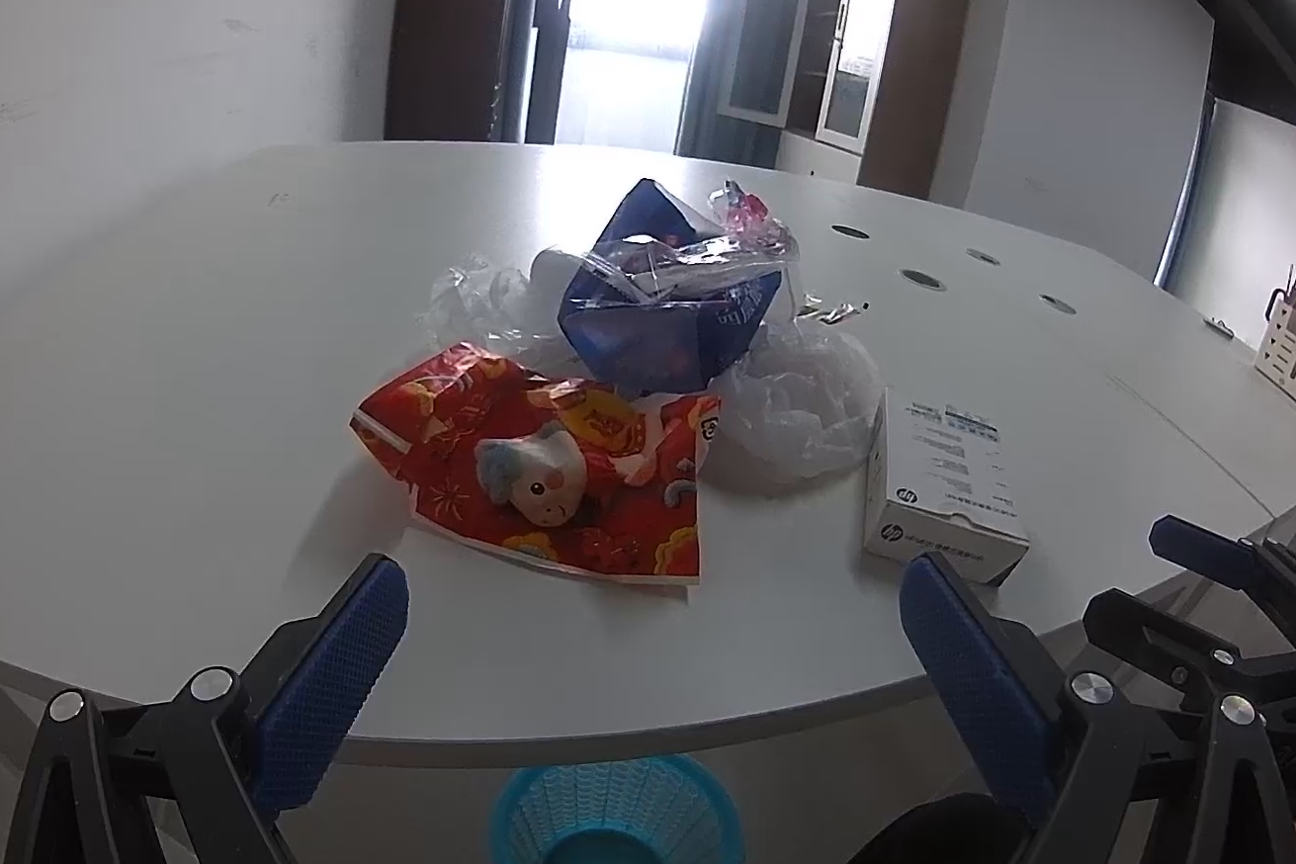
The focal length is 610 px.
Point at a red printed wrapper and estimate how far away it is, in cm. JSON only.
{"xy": [536, 473], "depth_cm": 23.9}
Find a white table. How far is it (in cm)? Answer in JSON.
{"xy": [150, 351], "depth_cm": 31.3}
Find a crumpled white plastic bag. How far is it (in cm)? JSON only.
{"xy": [792, 401], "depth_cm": 30.7}
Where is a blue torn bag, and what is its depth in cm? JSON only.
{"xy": [666, 313], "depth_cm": 28.7}
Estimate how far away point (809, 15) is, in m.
2.677
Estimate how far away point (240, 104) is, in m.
0.900
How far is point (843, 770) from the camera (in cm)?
84.5
